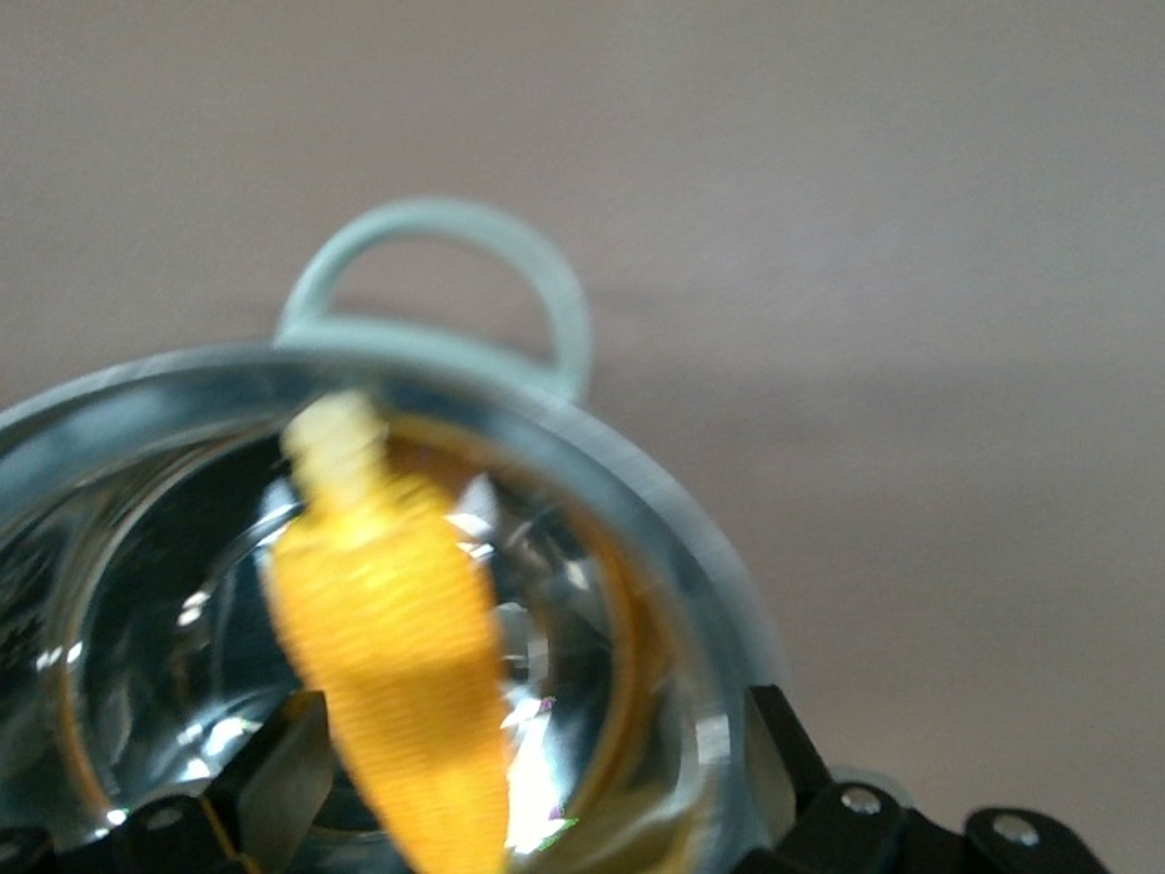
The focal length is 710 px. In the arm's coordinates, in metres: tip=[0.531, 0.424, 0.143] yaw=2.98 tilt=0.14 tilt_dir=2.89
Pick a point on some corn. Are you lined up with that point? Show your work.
Corn: pixel (392, 656)
Spot straight below the gripper: (518, 573)
Offset right in the image ~ -0.037 m
Offset up in the image ~ 0.001 m
Image right, in the arm's axes = (cos(yaw), sin(yaw)) = (cos(2.98), sin(2.98)) = (-0.987, 0.161)
Image up, in the arm's axes = (-sin(yaw), cos(yaw)) = (-0.161, -0.987)
Move = offset right * image right + offset up * image up = -0.037 * (-0.987, 0.161) + 0.001 * (-0.161, -0.987) = (0.036, -0.007) m
Target = tip + move = (0.531, 0.424) + (0.036, -0.007) = (0.567, 0.417) m
Length of the move = sqrt(0.036**2 + (-0.007)**2) = 0.037 m
Lined up (within 0.02 m)? 0.037 >= 0.02, so no
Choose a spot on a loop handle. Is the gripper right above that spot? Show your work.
Loop handle: pixel (455, 255)
Spot straight below the gripper: (518, 573)
Offset right in the image ~ -0.020 m
Offset up in the image ~ 0.117 m
Image right, in the arm's axes = (cos(yaw), sin(yaw)) = (cos(2.98), sin(2.98)) = (-0.987, 0.161)
Image up, in the arm's axes = (-sin(yaw), cos(yaw)) = (-0.161, -0.987)
Move = offset right * image right + offset up * image up = -0.020 * (-0.987, 0.161) + 0.117 * (-0.161, -0.987) = (0.001, -0.119) m
Target = tip + move = (0.531, 0.424) + (0.001, -0.119) = (0.532, 0.305) m
Length of the move = sqrt(0.001**2 + (-0.119)**2) = 0.119 m
Lined up (within 0.02 m)? 0.119 >= 0.02, so no
